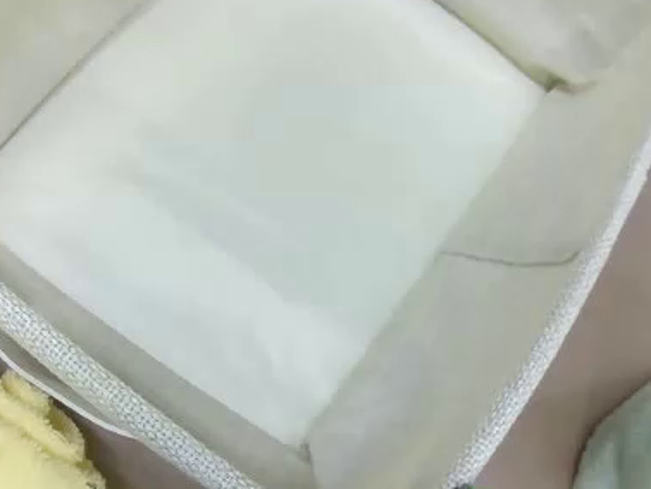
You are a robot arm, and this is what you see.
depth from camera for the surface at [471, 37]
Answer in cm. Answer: Roughly 34.0 centimeters from the viewpoint.
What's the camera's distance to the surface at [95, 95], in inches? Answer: Around 11.0 inches.
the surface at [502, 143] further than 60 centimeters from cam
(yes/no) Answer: No.
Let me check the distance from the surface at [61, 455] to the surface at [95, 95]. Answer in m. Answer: Best guess: 0.172 meters.
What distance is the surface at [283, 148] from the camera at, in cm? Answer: Around 29.2 centimeters.
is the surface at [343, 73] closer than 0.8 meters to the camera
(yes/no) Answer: Yes.
